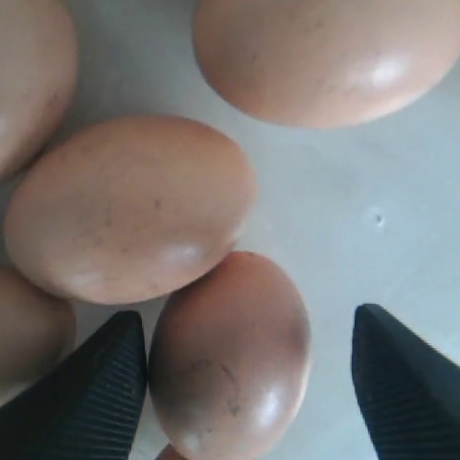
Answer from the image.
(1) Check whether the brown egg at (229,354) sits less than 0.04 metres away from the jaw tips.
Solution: Yes
